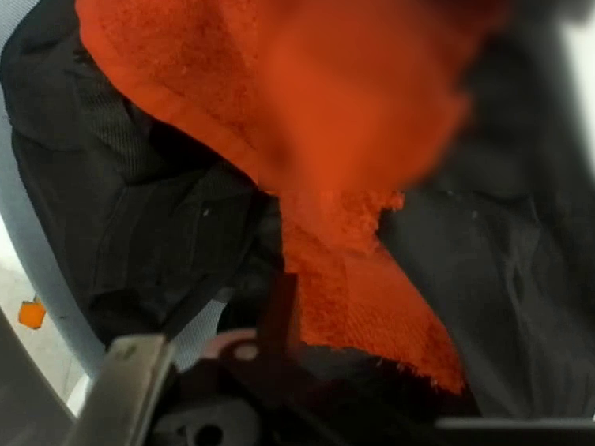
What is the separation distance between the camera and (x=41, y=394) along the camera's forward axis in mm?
511

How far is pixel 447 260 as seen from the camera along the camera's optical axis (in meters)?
0.22

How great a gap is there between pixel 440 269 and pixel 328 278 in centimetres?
14.1

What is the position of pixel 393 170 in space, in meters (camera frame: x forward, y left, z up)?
(0.223, -0.038, 0.021)

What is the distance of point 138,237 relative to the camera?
374mm

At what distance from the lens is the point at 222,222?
414mm

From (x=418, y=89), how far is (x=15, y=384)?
422 mm

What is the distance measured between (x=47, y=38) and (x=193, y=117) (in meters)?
0.10

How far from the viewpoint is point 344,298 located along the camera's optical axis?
0.35m

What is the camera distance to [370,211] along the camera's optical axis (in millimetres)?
226

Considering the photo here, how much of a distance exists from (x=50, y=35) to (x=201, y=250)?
0.16 m

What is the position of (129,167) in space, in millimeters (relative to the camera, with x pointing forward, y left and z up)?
(342, 94, 31)

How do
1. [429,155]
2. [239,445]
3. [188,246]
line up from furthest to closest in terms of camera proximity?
[188,246] > [429,155] > [239,445]

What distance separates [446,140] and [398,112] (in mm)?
25

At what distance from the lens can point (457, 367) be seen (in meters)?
0.33

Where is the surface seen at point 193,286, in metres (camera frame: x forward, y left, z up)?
(0.421, 0.072, -0.046)

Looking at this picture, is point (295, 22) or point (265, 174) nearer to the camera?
point (295, 22)

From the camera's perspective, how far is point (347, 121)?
223mm

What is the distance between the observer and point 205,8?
0.836 ft

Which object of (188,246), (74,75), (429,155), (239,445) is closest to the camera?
(239,445)

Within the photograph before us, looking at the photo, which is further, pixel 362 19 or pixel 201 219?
pixel 201 219

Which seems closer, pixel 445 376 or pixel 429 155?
pixel 429 155

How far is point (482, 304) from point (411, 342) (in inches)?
4.96
